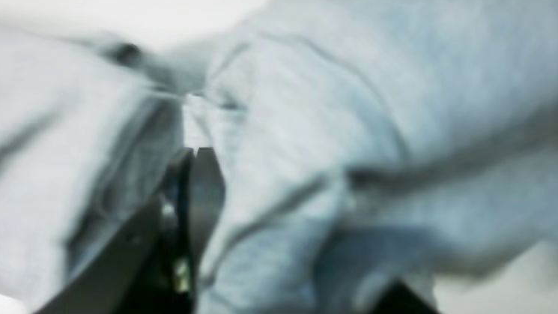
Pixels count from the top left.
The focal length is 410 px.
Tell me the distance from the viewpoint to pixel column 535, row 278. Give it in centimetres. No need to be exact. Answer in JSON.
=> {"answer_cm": 16}
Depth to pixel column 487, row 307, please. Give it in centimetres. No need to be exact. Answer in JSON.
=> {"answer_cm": 17}
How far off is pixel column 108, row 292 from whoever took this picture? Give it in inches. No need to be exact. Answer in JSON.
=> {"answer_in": 3}
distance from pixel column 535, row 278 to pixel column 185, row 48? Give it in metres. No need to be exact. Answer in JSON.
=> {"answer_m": 0.19}
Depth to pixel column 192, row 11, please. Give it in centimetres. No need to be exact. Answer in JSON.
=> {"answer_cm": 21}
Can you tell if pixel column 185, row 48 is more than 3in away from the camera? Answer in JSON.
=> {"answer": true}
